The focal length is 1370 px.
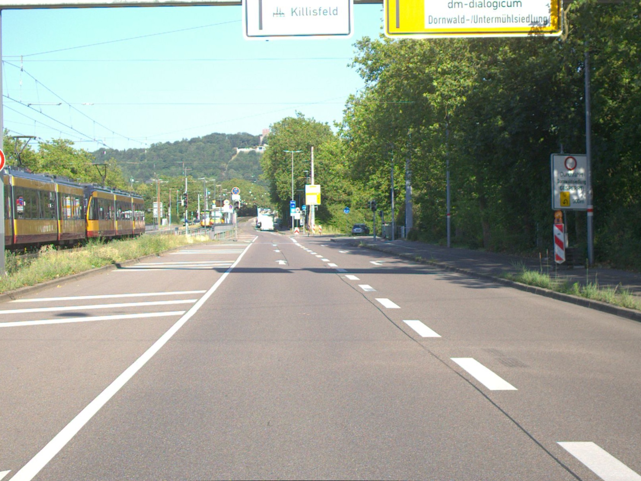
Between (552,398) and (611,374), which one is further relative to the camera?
(611,374)

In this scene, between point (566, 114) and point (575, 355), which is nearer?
point (575, 355)

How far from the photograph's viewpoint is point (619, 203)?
43633 mm

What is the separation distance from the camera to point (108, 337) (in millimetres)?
17542

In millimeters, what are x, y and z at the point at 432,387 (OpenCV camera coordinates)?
(1024, 1332, 12598)

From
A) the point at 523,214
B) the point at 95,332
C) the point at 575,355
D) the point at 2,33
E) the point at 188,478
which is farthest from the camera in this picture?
the point at 523,214

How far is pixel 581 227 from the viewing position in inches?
1826

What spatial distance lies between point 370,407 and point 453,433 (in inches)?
56.0

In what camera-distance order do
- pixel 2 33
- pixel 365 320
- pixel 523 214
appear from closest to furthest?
pixel 365 320 < pixel 2 33 < pixel 523 214

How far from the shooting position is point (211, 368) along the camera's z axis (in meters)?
14.0

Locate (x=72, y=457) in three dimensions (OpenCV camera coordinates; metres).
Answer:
(-1.58, 1.37, 8.71)

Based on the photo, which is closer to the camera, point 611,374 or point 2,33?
point 611,374

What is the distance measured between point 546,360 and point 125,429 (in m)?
6.63

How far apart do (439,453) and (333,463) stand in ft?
2.39

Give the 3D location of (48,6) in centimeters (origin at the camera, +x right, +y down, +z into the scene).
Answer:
(-572, -489, 2871)

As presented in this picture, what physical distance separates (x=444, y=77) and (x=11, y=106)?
28.2 meters

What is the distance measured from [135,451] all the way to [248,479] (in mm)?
1216

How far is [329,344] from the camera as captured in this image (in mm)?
16845

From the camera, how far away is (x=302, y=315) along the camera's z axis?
71.8ft

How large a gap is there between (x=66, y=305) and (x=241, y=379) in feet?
35.5

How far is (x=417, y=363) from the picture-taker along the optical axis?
14750 millimetres

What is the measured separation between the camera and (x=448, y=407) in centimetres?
1128

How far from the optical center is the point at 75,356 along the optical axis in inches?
592
